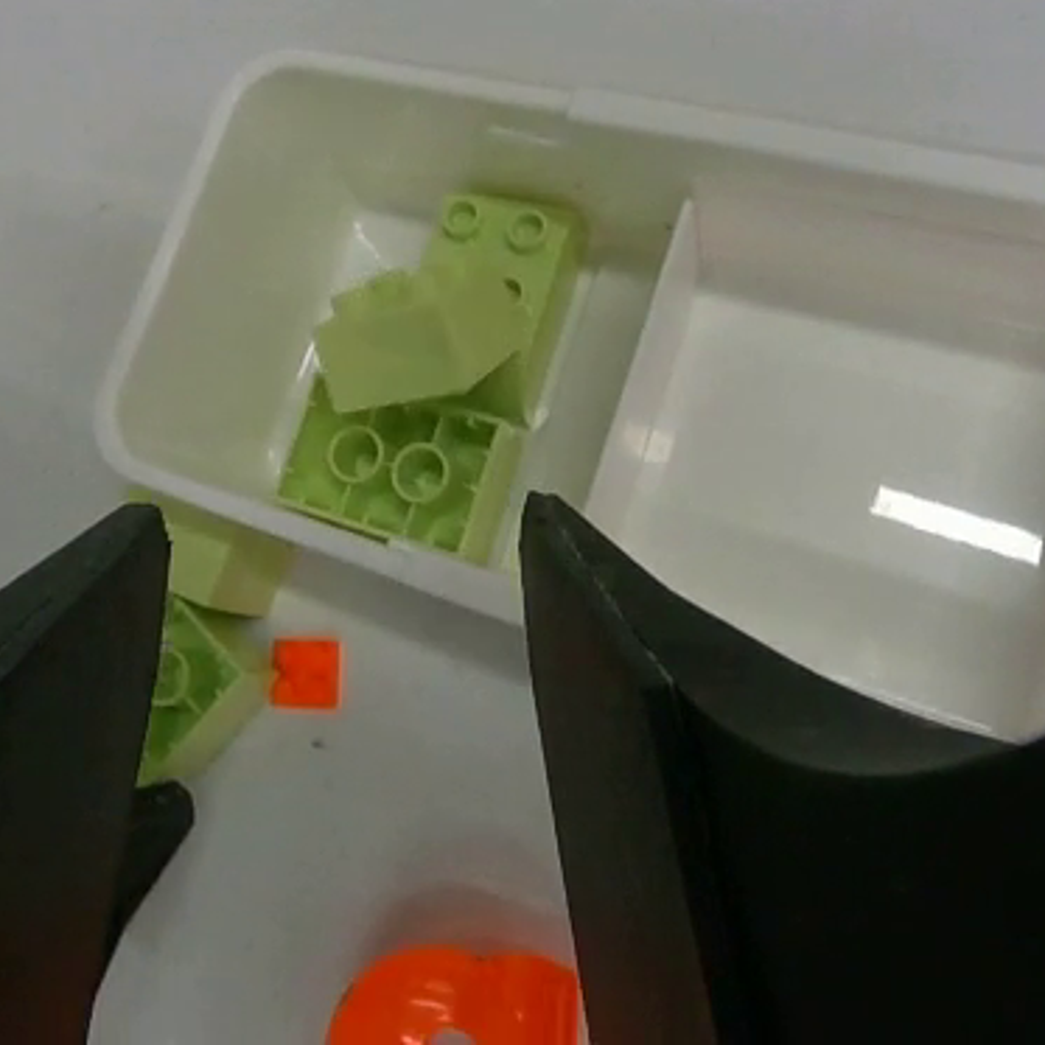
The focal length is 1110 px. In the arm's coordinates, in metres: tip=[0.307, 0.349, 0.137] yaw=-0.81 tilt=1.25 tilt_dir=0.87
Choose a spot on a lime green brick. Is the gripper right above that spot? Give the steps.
Lime green brick: at (211, 693)
Spot straight below the gripper: (446, 583)
Error right in the picture ~ -0.070 m
Error up in the picture ~ -0.012 m
Picture right, in the arm's axes = (cos(yaw), sin(yaw)) = (cos(-0.81), sin(-0.81)) = (0.689, -0.724)
Picture up, in the arm's axes = (-sin(yaw), cos(yaw)) = (0.724, 0.689)
Move = error right * picture right + error up * picture up = -0.070 * (0.689, -0.724) + (-0.012) * (0.724, 0.689) = (-0.057, 0.042) m
Target = tip + move = (0.307, 0.349) + (-0.057, 0.042) = (0.250, 0.391) m
Distance to move = sqrt((-0.057)**2 + 0.042**2) = 0.071 m
Lined up (within 0.02 m)? 0.071 >= 0.02, so no
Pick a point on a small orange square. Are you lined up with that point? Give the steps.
Small orange square: at (303, 659)
Spot straight below the gripper: (446, 583)
Error right in the picture ~ -0.054 m
Error up in the picture ~ -0.004 m
Picture right, in the arm's axes = (cos(yaw), sin(yaw)) = (cos(-0.81), sin(-0.81)) = (0.689, -0.724)
Picture up, in the arm's axes = (-sin(yaw), cos(yaw)) = (0.724, 0.689)
Move = error right * picture right + error up * picture up = -0.054 * (0.689, -0.724) + (-0.004) * (0.724, 0.689) = (-0.040, 0.036) m
Target = tip + move = (0.307, 0.349) + (-0.040, 0.036) = (0.267, 0.385) m
Distance to move = sqrt((-0.040)**2 + 0.036**2) = 0.054 m
Lined up (within 0.02 m)? 0.054 >= 0.02, so no
